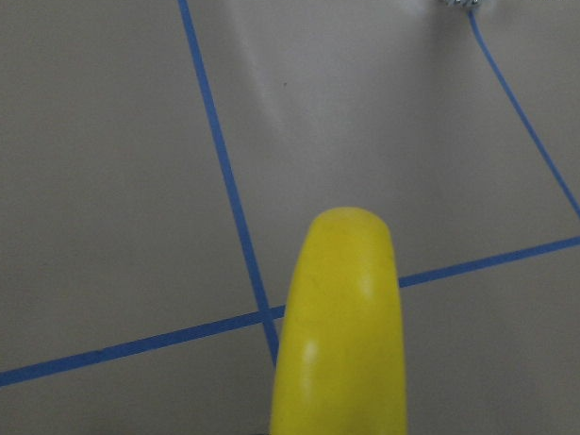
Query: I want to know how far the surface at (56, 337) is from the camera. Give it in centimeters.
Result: 34.1 cm
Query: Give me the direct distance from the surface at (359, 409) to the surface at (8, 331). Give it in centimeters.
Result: 32.6 cm
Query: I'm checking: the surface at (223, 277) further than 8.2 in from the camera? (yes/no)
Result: yes
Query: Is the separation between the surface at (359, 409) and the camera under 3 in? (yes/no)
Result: no
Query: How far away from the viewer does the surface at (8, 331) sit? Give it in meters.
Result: 0.337 m
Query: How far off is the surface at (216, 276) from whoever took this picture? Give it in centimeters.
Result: 38.0 cm
